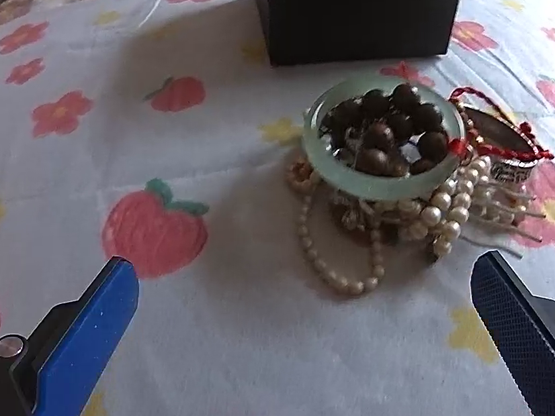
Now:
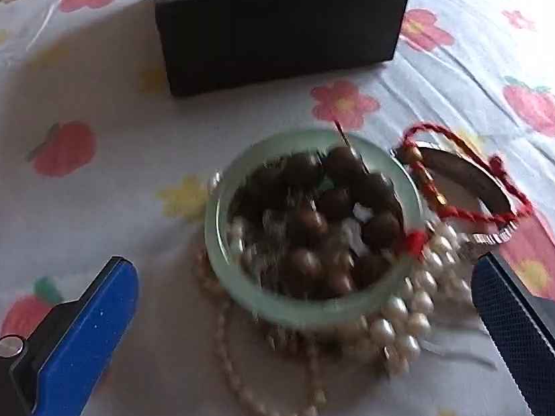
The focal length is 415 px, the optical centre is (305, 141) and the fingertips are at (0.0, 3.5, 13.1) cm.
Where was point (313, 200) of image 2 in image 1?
[383, 120]
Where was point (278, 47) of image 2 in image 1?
[357, 32]
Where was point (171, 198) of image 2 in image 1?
[269, 130]
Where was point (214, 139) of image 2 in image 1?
[304, 95]
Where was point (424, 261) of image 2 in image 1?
[465, 173]
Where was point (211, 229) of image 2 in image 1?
[308, 133]
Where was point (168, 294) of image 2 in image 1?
[262, 192]
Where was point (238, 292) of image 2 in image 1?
[326, 174]
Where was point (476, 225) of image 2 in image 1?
[507, 157]
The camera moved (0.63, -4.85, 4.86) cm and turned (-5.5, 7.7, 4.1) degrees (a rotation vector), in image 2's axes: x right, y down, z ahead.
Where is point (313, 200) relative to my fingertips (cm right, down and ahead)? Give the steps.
Same point in image 1: (383, 120)
Lens distortion: small
With the camera's turn undone = (383, 120) rotated by (5.5, -7.7, -4.1) degrees = (324, 77)
Shift in y = 77 - 200 = -123 px
Pixels from centre = 77 - 141 = -64 px
Depth = (focal length * move down - pixels from centre * move ahead) / shift = (415 * (-4.85) - (-64) * 4.86) / (-123) = (-2012.75 - (-311.04)) / (-123) = -1701.71 / (-123) = 13.8 cm
Right of the camera = (x - centre x) * depth / focal length = (313 - 305) * 13.8 / 415 = 0.3 cm
Down from the camera = (y - centre y) * depth / focal length = (200 - 141) * 13.8 / 415 = 2.0 cm
From the fingertips = (right, down, depth) - fingertips = (0.3, 2.0, 13.8) - (0.0, 3.5, 13.1) = (0.3, -1.5, 0.7) cm
Between the fingers? maybe
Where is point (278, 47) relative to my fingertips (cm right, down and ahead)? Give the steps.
Same point in image 1: (357, 32)
Lens distortion: small
With the camera's turn undone = (357, 32) rotated by (5.5, -7.7, -4.1) degrees = (292, -13)
Shift in y = -13 - 47 = -60 px
Pixels from centre = -13 - 141 = -154 px
Depth = (focal length * move down - pixels from centre * move ahead) / shift = (415 * (-4.85) - (-154) * 4.86) / (-60) = (-2012.75 - (-748.44)) / (-60) = -1264.31 / (-60) = 21.1 cm
Right of the camera = (x - centre x) * depth / focal length = (278 - 305) * 21.1 / 415 = -1.4 cm
Down from the camera = (y - centre y) * depth / focal length = (47 - 141) * 21.1 / 415 = -4.8 cm
From the fingertips = (right, down, depth) - fingertips = (-1.4, -4.8, 21.1) - (0.0, 3.5, 13.1) = (-1.4, -8.3, 8.0) cm
Between the fingers? no
